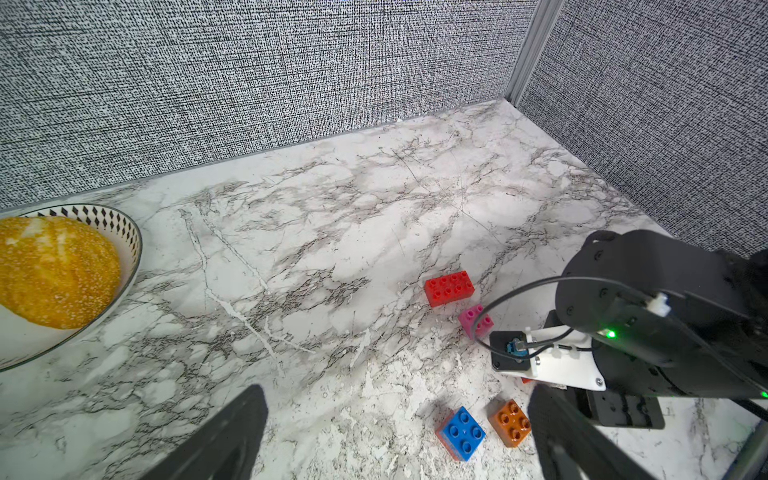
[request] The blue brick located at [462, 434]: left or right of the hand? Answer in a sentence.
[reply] Relative to my fingers, the blue brick located at [462, 434] is on my right.
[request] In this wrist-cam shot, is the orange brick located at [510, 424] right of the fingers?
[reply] Yep.
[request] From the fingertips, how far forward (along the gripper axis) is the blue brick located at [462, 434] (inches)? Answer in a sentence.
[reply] The blue brick located at [462, 434] lies ahead of the gripper tips, along the gripper axis, by 3.6 in.
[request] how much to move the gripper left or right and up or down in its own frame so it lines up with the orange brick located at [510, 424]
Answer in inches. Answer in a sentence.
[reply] Aligning the claw with the orange brick located at [510, 424] in gripper coordinates takes 4.9 in to the right and 7.8 in down.
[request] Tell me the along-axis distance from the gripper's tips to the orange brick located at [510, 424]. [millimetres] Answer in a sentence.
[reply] Along the tool axis, the orange brick located at [510, 424] sits beyond the tool tip by 110 mm.
